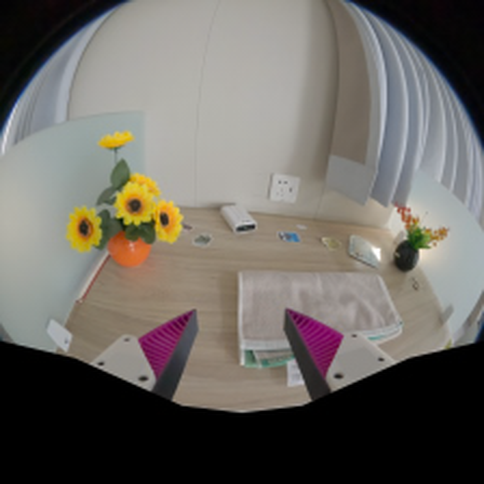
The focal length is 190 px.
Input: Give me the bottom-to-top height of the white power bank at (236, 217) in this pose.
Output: 2.9cm
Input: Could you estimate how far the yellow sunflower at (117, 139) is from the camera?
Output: 20.7cm
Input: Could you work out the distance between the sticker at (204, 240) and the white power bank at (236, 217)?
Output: 11.9cm
